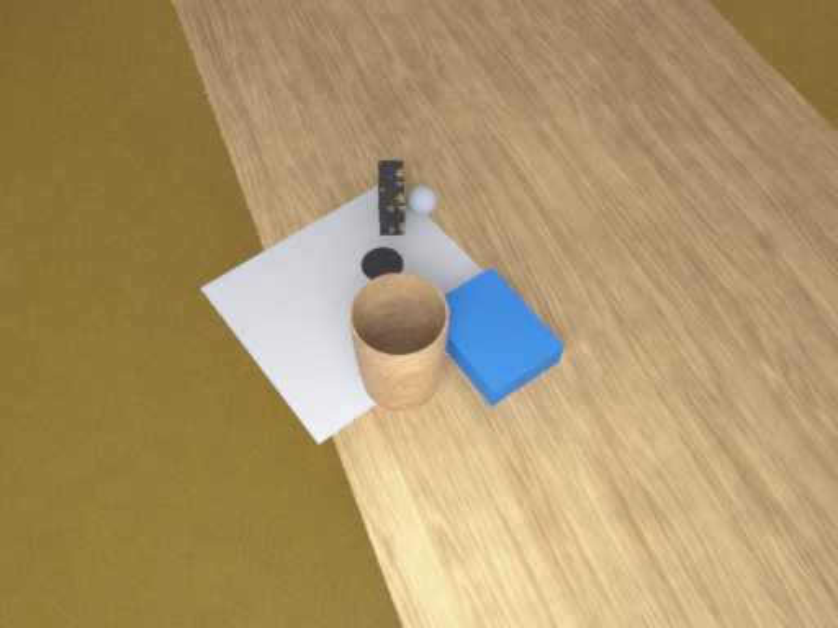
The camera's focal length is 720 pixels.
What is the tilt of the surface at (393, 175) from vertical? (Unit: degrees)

90

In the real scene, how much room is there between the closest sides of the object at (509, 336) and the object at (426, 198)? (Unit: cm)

17

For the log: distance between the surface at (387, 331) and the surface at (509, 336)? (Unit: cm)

19

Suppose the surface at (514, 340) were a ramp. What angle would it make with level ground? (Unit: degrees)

0

